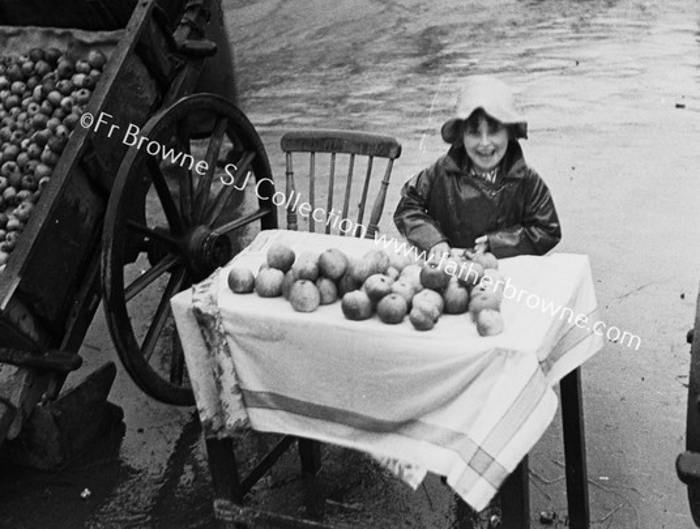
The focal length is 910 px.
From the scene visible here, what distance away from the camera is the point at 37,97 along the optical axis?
13.9ft

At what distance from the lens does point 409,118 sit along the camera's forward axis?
834cm

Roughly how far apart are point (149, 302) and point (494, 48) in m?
6.39

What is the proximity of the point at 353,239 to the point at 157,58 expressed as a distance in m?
1.59

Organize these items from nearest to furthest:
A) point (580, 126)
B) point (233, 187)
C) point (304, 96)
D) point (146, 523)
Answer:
point (146, 523), point (233, 187), point (580, 126), point (304, 96)

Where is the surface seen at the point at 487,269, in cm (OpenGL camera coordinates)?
(45, -2, -296)

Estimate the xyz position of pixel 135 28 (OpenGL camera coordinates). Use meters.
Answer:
(-0.96, 1.06, -4.10)

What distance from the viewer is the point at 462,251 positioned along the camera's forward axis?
3.31 meters

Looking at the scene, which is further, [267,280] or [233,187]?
[233,187]

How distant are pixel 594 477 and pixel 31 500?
236cm

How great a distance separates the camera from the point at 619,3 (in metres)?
12.5

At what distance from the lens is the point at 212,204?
14.4 feet

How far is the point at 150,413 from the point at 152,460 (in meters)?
0.41

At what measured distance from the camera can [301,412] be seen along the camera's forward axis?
297 cm

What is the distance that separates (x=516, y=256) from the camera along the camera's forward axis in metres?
3.28

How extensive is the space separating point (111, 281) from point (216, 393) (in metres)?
0.67

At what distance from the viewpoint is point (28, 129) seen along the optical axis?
417 centimetres

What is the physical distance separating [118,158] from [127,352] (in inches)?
39.5

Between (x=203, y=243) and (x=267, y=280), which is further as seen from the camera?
(x=203, y=243)

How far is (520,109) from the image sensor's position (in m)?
8.41

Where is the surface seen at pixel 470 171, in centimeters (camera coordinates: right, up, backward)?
(47, 36, -355)

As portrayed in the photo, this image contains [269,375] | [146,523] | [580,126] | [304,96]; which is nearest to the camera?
[269,375]

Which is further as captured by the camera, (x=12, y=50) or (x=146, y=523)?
(x=12, y=50)
